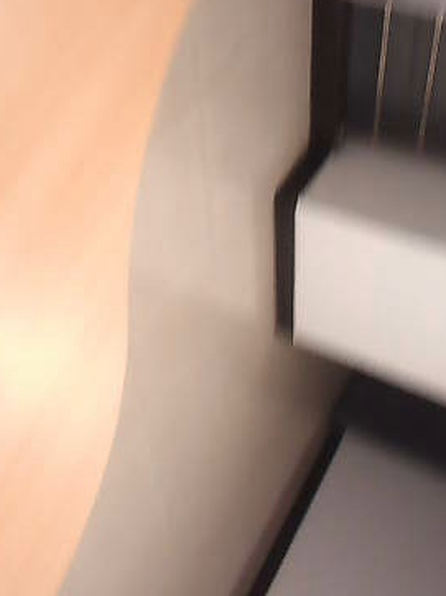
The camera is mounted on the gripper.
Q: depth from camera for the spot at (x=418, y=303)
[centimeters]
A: 334
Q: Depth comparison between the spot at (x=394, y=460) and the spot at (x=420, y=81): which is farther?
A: spot at (x=394, y=460)
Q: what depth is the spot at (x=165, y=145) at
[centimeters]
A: 233
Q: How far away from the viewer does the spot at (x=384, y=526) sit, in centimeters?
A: 537
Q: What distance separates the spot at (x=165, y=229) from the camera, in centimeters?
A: 251
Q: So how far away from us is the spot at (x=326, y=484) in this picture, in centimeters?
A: 559
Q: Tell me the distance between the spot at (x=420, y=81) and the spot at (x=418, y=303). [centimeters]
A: 96
